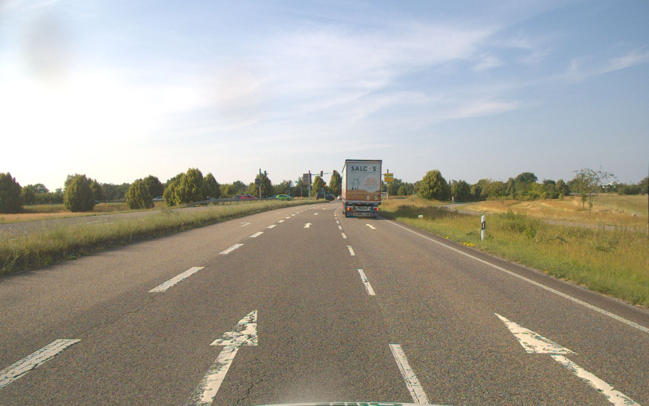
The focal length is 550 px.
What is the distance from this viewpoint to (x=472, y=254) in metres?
14.9

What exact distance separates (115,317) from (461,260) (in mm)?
8903

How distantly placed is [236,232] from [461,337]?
55.4 ft

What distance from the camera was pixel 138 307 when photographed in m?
7.47

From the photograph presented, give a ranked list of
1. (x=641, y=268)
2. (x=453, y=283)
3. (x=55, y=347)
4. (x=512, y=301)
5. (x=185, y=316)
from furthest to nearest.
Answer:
(x=641, y=268) → (x=453, y=283) → (x=512, y=301) → (x=185, y=316) → (x=55, y=347)

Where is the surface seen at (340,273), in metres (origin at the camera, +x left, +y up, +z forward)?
(-0.21, -1.39, 10.71)

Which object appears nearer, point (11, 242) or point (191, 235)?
point (11, 242)

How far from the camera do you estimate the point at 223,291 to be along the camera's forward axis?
8.70 meters

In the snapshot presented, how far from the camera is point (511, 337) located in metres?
5.97

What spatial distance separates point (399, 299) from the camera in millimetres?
8262

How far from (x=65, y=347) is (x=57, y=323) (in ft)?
3.61

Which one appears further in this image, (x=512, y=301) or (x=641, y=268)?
(x=641, y=268)

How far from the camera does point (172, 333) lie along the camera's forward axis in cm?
607

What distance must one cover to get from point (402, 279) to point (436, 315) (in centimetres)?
305

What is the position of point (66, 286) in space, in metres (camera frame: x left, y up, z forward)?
(4.37, -1.37, 9.04)

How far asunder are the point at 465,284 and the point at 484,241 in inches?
320

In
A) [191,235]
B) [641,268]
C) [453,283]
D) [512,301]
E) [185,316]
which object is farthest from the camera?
[191,235]

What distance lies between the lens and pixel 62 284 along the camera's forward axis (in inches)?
369

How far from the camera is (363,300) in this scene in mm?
8079

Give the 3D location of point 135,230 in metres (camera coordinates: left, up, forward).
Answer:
(6.62, -0.98, 18.53)

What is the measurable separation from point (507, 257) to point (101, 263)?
1000cm

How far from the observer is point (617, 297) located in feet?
28.8

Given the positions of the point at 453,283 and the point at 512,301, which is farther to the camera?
the point at 453,283
